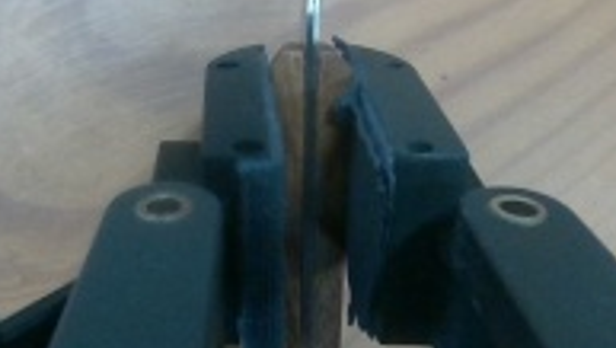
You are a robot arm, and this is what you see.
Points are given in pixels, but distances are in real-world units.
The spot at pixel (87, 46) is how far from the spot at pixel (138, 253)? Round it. about 5 cm
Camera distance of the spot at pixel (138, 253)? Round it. about 7 cm
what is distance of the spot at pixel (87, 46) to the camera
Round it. about 11 cm
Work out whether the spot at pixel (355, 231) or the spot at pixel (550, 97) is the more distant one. the spot at pixel (550, 97)
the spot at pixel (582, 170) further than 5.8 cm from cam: yes
